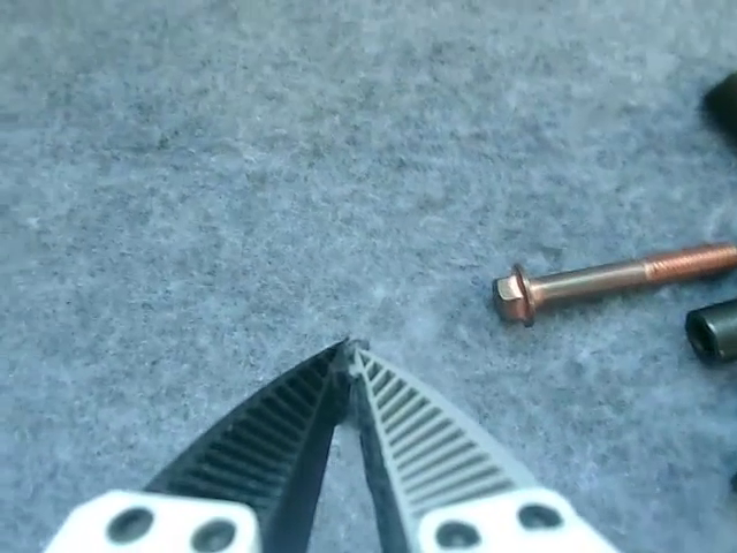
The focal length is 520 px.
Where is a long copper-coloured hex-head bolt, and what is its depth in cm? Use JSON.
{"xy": [609, 273], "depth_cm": 16.4}
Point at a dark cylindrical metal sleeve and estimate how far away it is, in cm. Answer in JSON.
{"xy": [714, 331], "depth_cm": 15.2}
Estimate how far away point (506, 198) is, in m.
0.18
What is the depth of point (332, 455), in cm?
18.0
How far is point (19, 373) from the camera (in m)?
0.20
